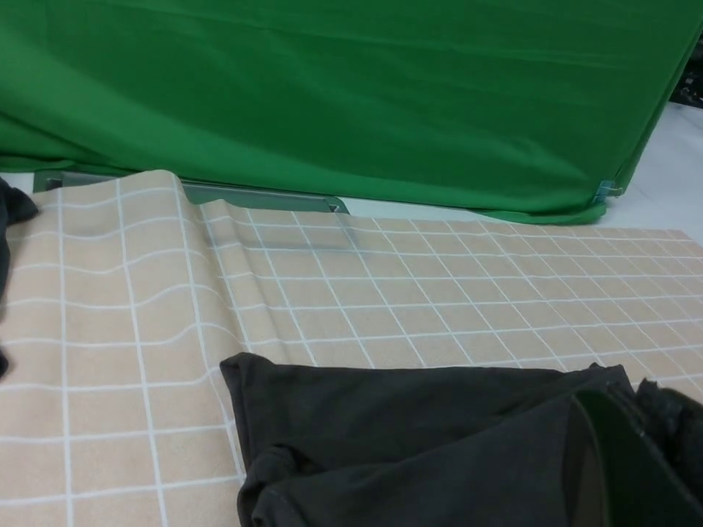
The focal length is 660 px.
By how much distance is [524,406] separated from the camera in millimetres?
494

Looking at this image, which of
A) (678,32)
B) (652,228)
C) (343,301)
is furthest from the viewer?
(652,228)

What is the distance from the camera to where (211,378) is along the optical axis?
43.6 cm

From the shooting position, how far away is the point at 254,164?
0.66 m

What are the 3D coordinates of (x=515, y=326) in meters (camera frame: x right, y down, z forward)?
(0.150, 0.058, 0.599)

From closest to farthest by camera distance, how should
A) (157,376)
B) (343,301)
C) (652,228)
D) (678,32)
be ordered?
(157,376) → (343,301) → (678,32) → (652,228)

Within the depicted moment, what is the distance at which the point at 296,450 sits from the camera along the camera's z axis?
1.268ft

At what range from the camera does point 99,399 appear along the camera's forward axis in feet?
1.36

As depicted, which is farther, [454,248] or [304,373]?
[454,248]

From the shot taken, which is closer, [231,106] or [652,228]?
[231,106]

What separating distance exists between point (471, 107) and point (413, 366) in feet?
1.01

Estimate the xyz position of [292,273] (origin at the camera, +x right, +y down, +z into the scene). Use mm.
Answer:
(-51, 9, 570)

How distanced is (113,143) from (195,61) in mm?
105

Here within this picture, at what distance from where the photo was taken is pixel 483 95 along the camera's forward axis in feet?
2.24

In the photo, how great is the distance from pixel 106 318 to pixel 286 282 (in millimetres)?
147

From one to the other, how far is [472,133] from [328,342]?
31.8 centimetres

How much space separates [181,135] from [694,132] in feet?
3.54

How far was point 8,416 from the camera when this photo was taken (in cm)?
38.5

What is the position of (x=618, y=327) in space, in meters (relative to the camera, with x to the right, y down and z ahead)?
(0.264, 0.063, 0.646)

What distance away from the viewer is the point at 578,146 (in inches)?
29.90

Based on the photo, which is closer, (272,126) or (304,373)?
(304,373)

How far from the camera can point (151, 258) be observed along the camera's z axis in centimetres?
51.1

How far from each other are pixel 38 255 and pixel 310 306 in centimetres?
20.6
